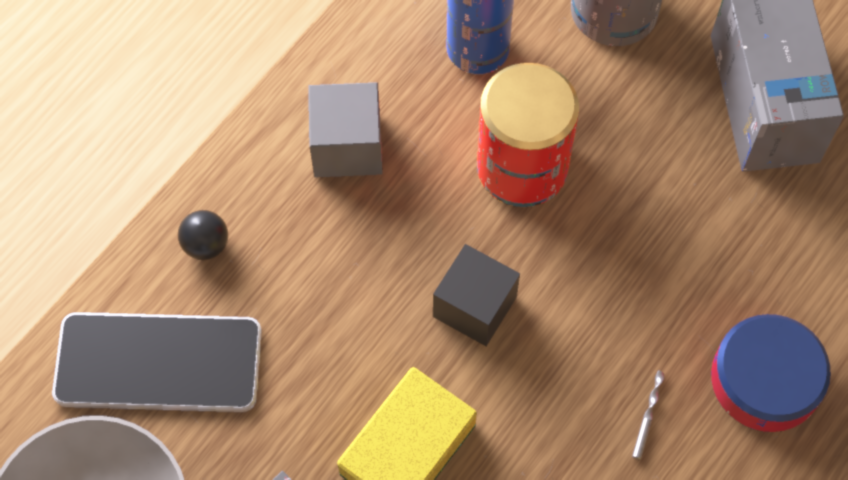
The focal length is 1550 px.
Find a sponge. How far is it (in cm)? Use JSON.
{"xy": [409, 433], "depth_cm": 114.3}
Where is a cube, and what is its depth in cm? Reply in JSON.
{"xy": [345, 129], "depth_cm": 121.8}
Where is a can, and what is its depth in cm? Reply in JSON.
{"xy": [770, 373], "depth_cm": 115.7}
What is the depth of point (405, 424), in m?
1.145
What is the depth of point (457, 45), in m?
1.268
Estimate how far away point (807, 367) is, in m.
1.159
